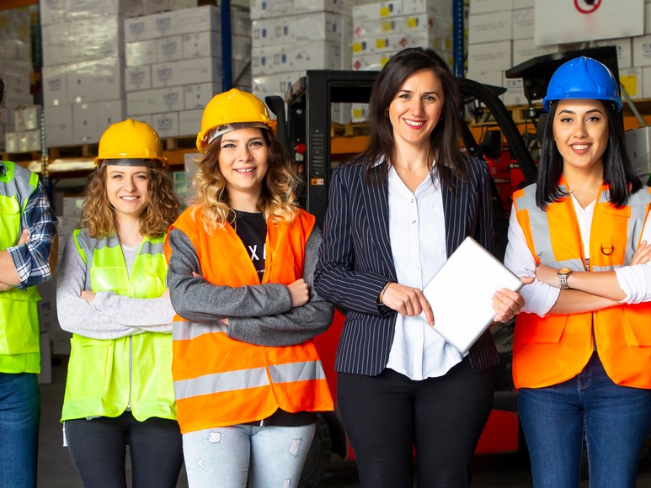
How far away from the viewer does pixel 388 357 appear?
292 centimetres

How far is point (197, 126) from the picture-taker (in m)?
10.0

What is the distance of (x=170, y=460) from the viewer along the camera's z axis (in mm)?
3334

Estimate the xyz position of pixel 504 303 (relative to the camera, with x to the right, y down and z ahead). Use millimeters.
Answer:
(412, 137, 2820)

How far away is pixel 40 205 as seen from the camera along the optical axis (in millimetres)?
3441

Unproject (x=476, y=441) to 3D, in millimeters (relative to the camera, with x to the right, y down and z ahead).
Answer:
(366, 479, 2948)

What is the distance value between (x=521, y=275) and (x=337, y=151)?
6.76 meters

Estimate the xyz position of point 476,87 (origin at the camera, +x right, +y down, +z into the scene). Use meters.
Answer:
(0.68, -0.70, 5.55)

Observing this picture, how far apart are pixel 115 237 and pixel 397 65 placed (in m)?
0.96

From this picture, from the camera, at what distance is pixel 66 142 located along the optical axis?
10425mm

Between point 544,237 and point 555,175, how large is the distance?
0.17 meters

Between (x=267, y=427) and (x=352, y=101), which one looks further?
(x=352, y=101)

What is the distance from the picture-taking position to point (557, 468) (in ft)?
10.3

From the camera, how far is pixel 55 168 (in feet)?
36.2

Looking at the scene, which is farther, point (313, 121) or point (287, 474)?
point (313, 121)

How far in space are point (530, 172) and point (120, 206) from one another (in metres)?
2.72

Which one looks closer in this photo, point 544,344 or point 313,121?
point 544,344

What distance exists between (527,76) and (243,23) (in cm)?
452

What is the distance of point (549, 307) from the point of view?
305 cm

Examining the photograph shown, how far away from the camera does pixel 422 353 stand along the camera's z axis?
291 cm

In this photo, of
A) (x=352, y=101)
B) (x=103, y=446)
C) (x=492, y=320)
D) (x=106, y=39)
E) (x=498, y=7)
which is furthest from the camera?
(x=106, y=39)

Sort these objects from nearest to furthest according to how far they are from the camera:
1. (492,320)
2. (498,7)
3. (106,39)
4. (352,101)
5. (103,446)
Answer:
(492,320), (103,446), (352,101), (498,7), (106,39)

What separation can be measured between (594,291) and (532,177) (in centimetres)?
279
